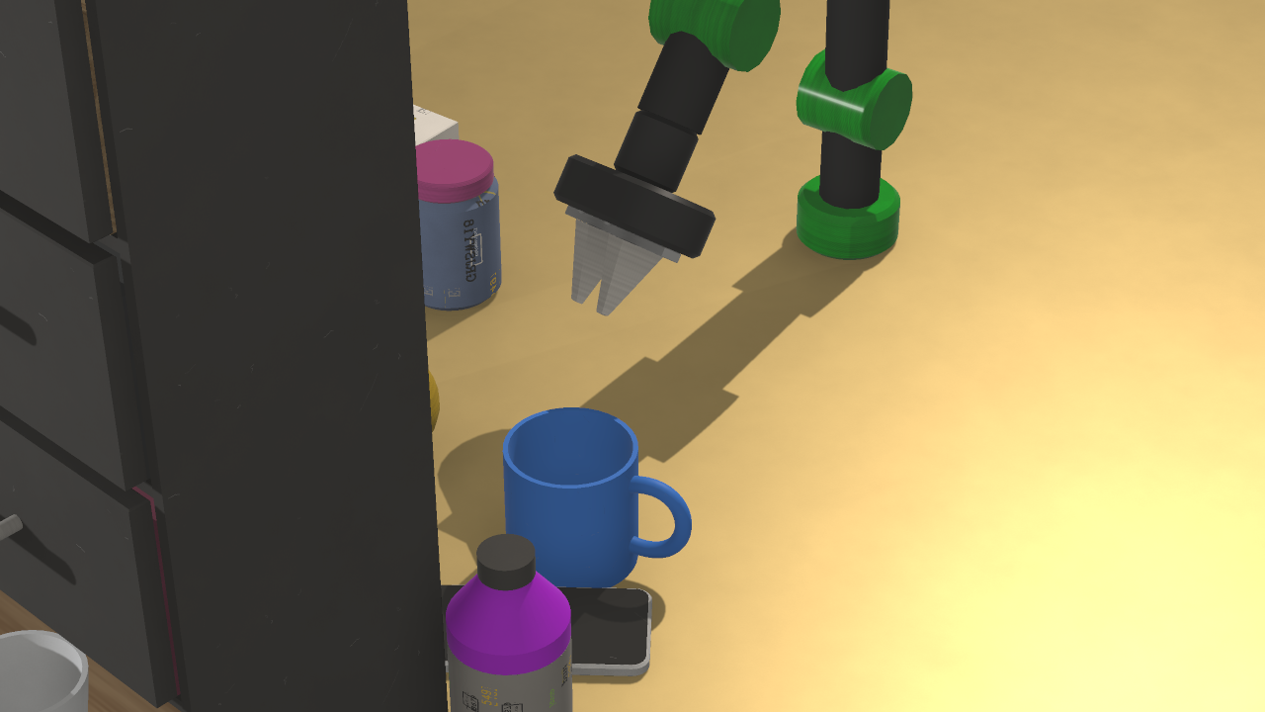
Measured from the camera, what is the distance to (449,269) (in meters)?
1.69

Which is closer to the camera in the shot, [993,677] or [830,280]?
[993,677]

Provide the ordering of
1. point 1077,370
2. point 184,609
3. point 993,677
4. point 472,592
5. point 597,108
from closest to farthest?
point 184,609
point 472,592
point 993,677
point 1077,370
point 597,108

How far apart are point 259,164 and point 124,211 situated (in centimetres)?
7.1

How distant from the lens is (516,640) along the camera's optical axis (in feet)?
4.21

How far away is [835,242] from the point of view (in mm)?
1754

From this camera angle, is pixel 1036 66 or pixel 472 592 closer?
pixel 472 592

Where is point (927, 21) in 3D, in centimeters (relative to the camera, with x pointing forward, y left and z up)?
(206.4, -24.1, 27.4)

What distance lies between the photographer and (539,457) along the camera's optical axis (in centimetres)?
149.6

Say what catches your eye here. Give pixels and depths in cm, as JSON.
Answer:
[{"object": "bottle", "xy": [509, 635], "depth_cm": 128.4}, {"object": "jar", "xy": [458, 223], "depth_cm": 166.8}]

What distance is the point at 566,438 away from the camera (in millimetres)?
1496

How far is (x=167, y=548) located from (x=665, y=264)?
685 mm

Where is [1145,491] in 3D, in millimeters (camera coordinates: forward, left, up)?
(1547, -315, -83)

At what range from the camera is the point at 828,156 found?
5.711 feet

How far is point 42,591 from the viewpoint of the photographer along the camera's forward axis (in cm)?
122.2

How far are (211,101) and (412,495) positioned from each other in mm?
276

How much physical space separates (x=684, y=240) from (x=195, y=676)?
0.44m

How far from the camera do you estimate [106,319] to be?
3.490 feet
